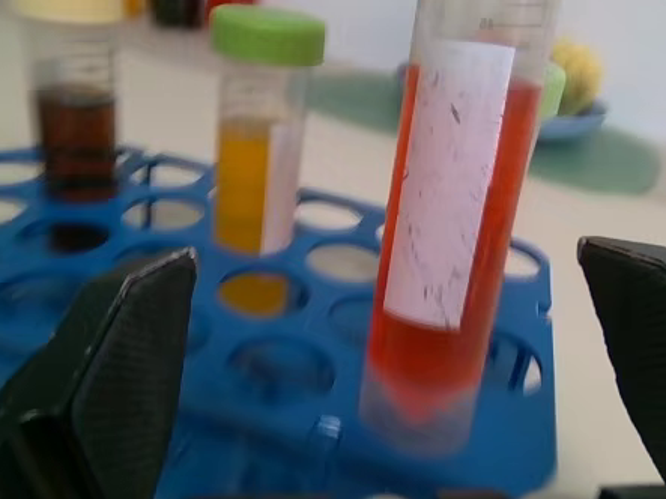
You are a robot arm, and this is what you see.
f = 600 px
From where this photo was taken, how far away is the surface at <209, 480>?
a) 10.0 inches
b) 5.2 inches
b
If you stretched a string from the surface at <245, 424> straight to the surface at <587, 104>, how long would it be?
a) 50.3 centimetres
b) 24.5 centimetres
a
